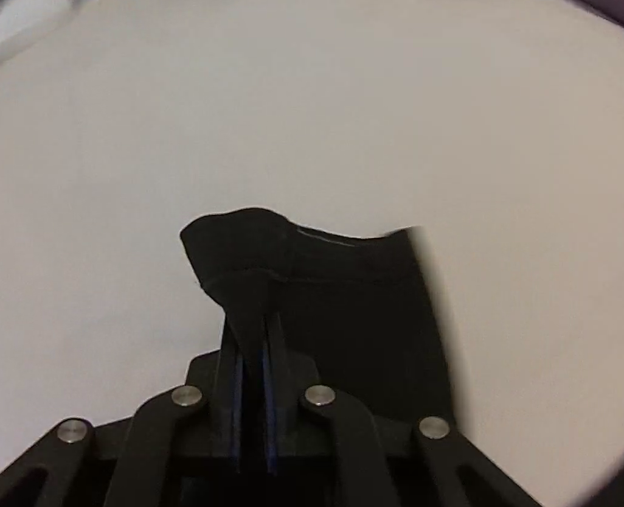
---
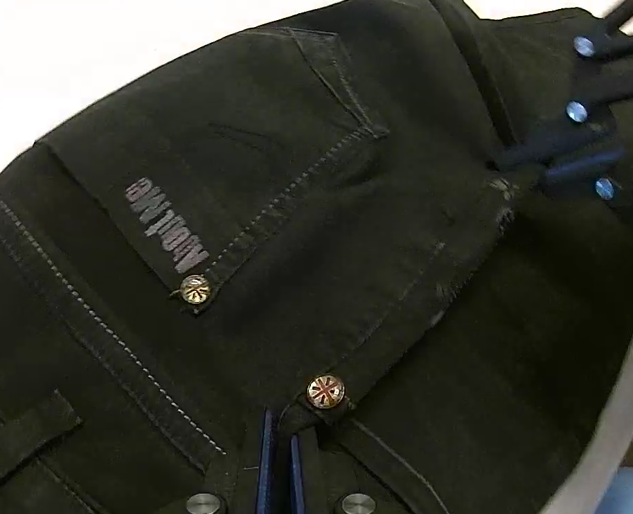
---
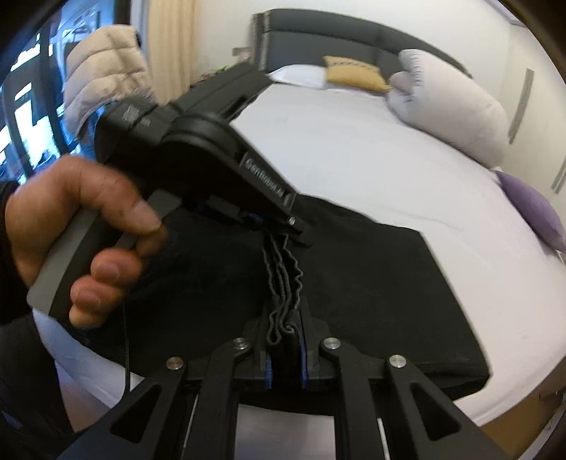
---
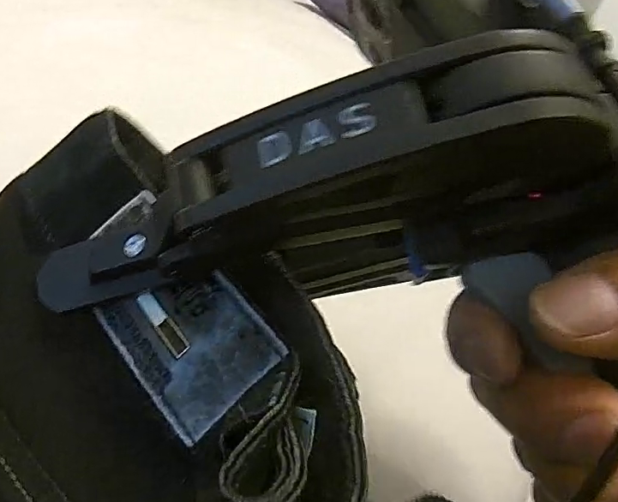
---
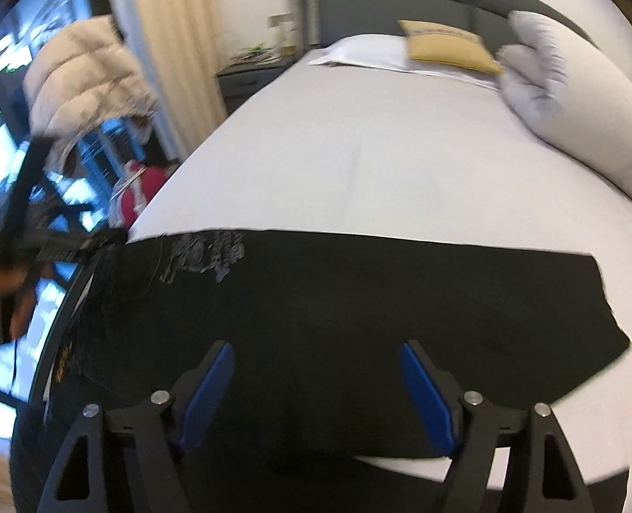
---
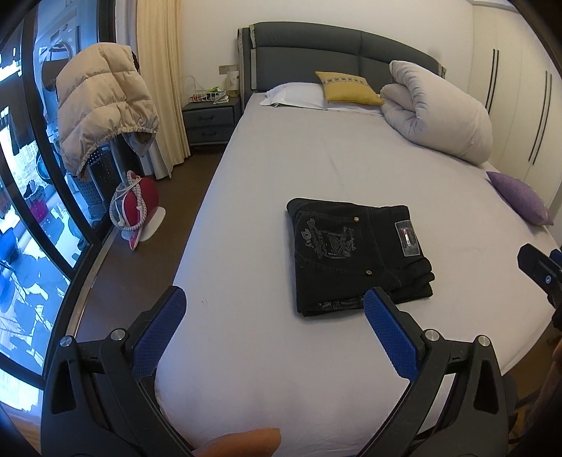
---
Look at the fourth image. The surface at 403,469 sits 33cm from the camera.
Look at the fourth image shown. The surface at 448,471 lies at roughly 34cm from the camera.
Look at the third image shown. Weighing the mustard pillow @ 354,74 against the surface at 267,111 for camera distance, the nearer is the surface at 267,111.
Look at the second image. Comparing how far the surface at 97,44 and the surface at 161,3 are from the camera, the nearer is the surface at 97,44.
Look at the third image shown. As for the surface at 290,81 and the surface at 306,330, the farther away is the surface at 290,81.
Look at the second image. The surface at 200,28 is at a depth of 35cm.
